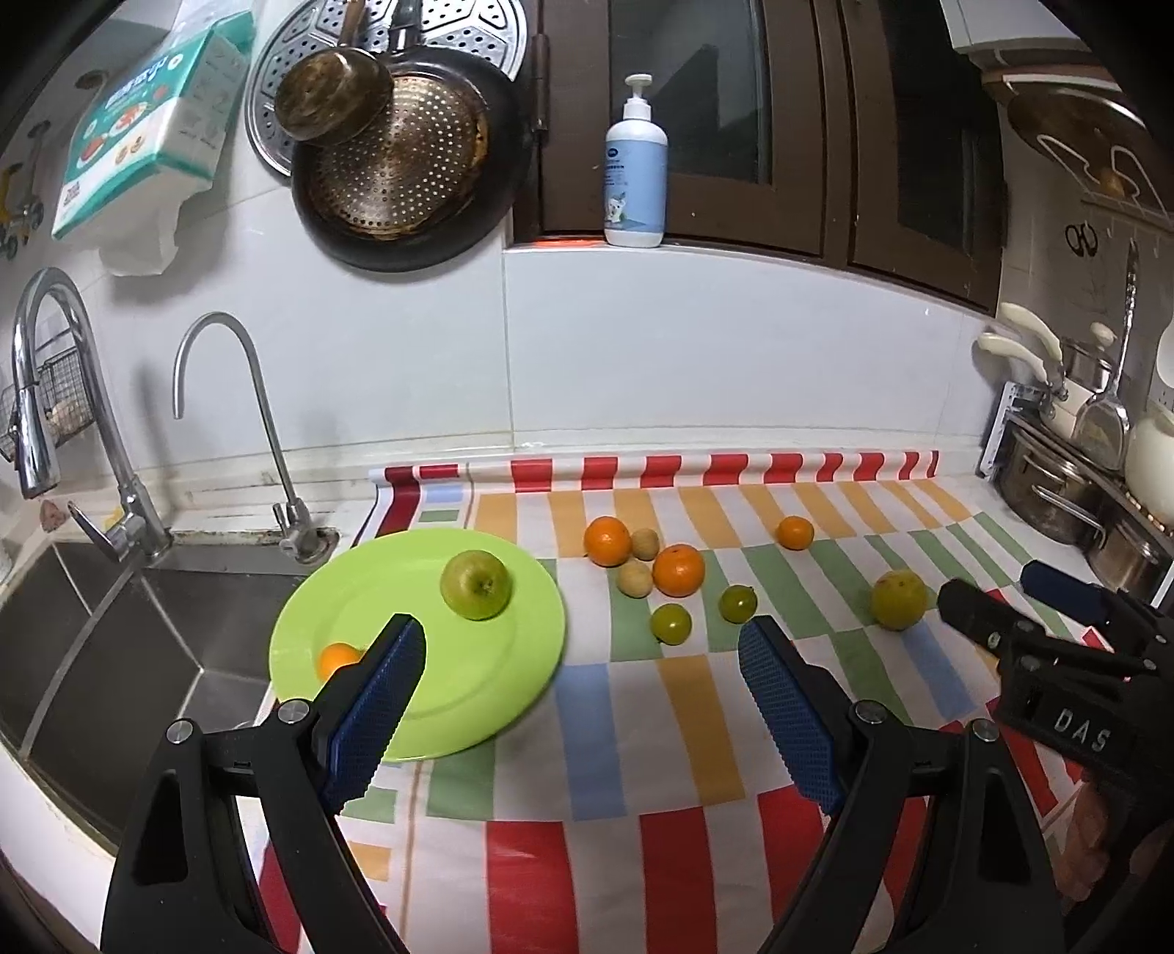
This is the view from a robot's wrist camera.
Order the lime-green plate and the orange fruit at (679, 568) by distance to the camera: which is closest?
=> the lime-green plate
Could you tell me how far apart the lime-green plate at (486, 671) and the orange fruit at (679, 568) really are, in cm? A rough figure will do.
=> About 16 cm, straight-line.
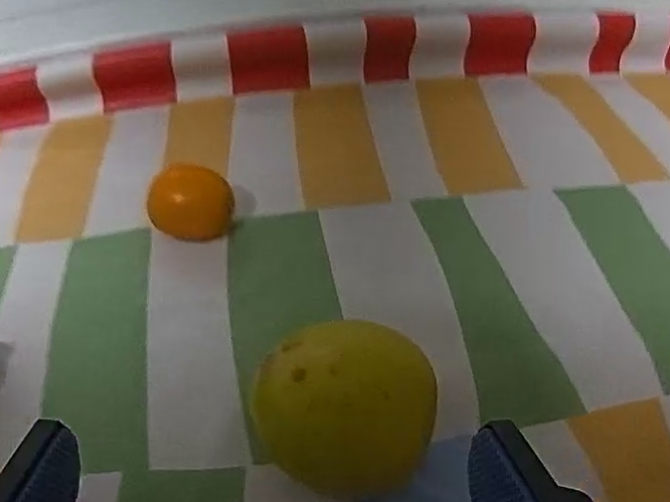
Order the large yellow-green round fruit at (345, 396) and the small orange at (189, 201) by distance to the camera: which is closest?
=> the large yellow-green round fruit
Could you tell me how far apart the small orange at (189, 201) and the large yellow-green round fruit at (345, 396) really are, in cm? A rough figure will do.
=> About 13 cm, straight-line.
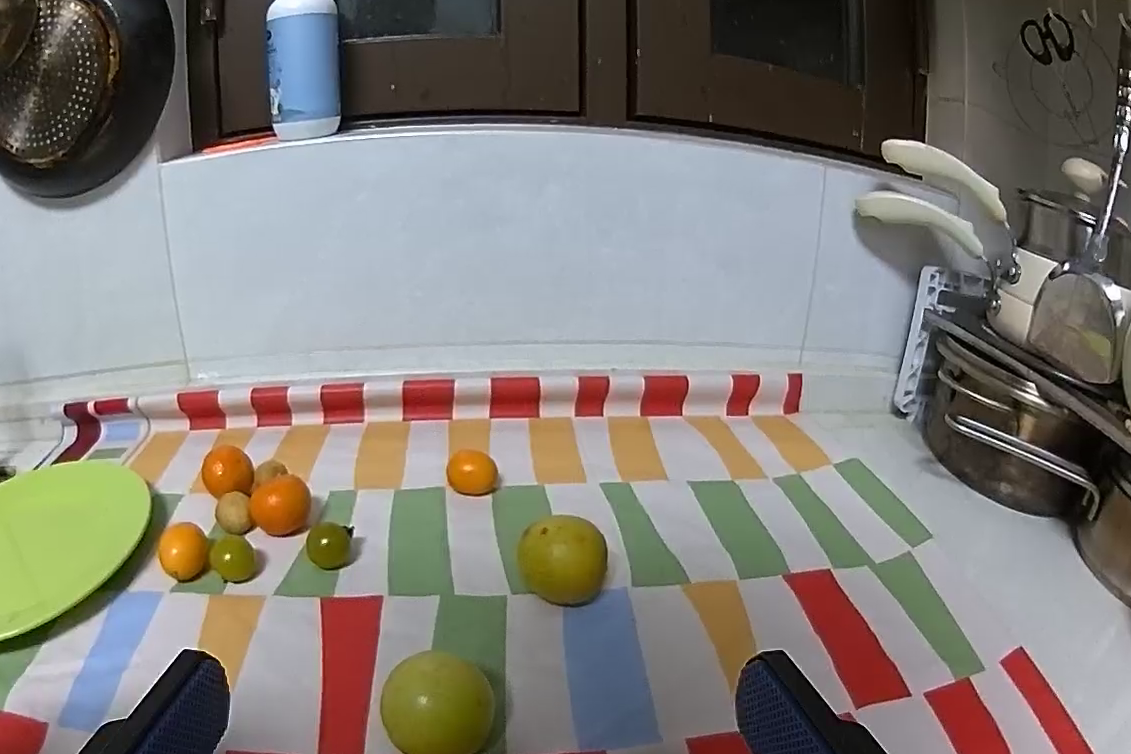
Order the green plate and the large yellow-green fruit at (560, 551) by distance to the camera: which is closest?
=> the large yellow-green fruit
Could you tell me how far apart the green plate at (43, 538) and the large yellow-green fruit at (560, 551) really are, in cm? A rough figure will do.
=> About 38 cm, straight-line.
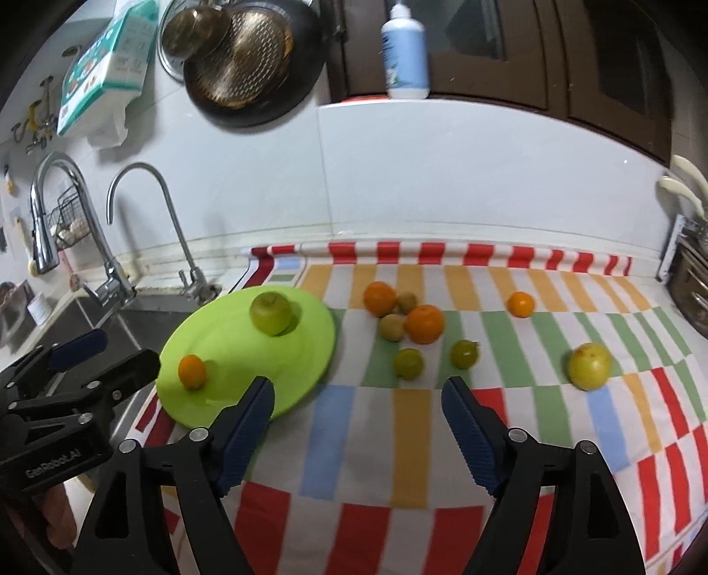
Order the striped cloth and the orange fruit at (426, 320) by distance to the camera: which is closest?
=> the striped cloth
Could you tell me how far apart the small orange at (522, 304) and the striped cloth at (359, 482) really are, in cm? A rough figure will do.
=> About 27 cm, straight-line.
